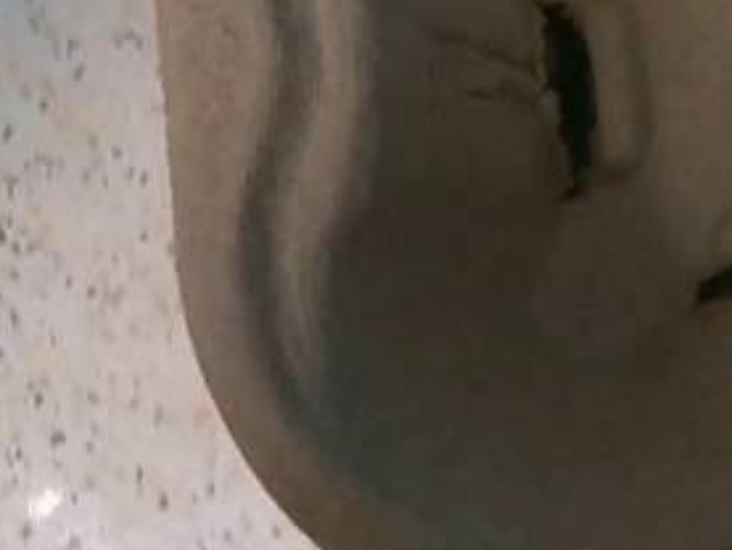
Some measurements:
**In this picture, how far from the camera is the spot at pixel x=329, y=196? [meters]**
0.078

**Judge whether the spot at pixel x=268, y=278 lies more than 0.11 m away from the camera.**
No.

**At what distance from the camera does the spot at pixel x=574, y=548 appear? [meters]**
0.077

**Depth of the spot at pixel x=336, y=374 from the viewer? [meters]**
0.078

